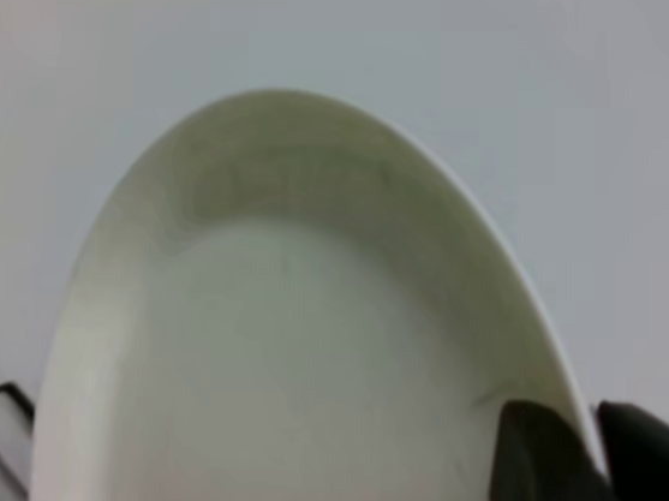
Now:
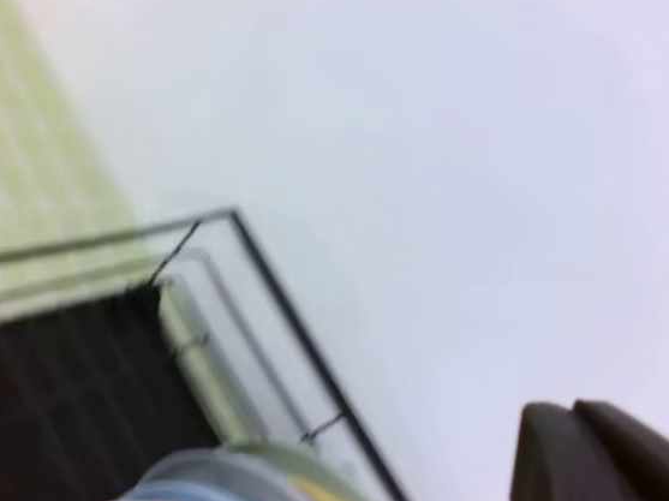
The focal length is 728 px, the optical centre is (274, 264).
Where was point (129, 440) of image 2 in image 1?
out of view
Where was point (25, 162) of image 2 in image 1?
out of view
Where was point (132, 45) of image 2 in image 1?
out of view
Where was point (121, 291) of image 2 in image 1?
out of view
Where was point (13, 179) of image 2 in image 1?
out of view
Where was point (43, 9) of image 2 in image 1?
out of view
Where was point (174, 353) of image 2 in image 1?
out of view
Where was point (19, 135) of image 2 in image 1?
out of view
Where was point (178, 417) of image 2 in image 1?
out of view
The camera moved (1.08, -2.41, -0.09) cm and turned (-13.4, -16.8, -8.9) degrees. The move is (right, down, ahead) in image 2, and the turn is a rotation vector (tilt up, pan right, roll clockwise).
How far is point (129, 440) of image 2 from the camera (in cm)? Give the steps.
Same point in image 1: out of view, so can't triangulate
Depth by eye: about 57.7 cm
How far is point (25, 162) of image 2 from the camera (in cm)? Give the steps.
Same point in image 1: out of view, so can't triangulate
Depth by eye: about 65.7 cm
